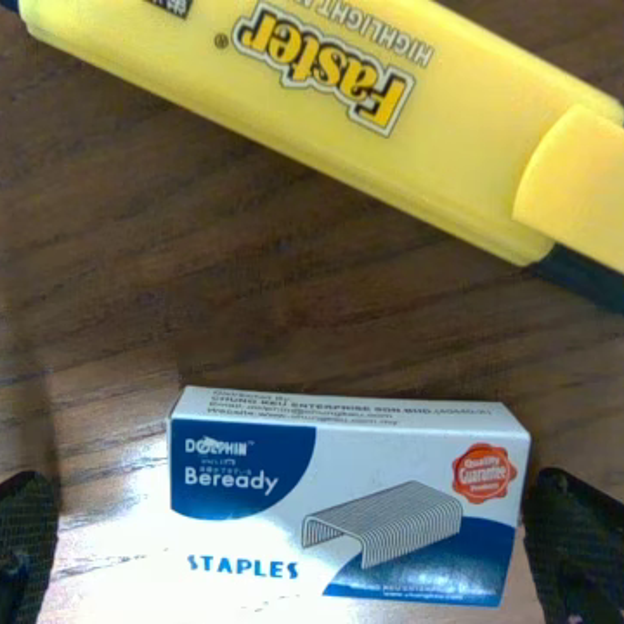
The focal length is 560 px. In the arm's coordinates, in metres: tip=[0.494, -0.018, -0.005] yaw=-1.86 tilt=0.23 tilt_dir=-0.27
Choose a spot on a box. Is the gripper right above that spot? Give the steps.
Box: at (345, 496)
Spot straight below the gripper: (283, 515)
Error right in the image ~ 0.009 m
Error up in the image ~ 0.011 m
Image right, in the arm's axes = (cos(yaw), sin(yaw)) = (cos(-1.86), sin(-1.86)) = (-0.285, -0.958)
Image up, in the arm's axes = (-sin(yaw), cos(yaw)) = (0.958, -0.285)
Move = error right * image right + error up * image up = 0.009 * (-0.285, -0.958) + 0.011 * (0.958, -0.285) = (0.008, -0.012) m
Target = tip + move = (0.494, -0.018) + (0.008, -0.012) = (0.502, -0.030) m
Distance to move = sqrt(0.008**2 + (-0.012)**2) = 0.014 m
Lined up (within 0.02 m)? 0.014 < 0.02, so yes
